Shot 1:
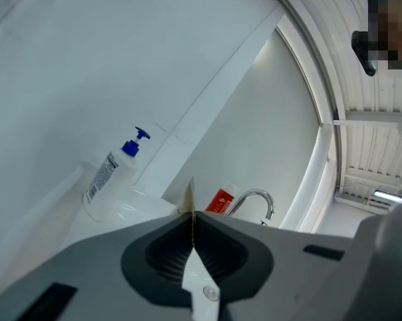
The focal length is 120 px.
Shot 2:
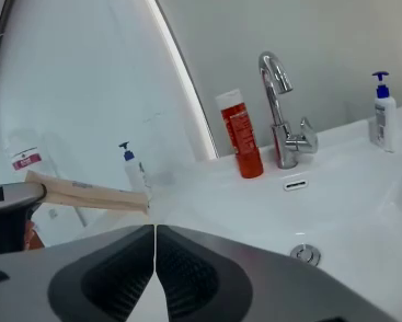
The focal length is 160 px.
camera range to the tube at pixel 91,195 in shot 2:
21 cm
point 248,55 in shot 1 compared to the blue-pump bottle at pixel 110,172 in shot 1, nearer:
the blue-pump bottle at pixel 110,172 in shot 1
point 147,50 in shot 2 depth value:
44 cm
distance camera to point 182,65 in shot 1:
33 cm
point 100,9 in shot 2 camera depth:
40 cm
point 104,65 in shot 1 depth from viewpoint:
23 cm
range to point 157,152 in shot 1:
35 cm
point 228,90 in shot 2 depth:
58 cm
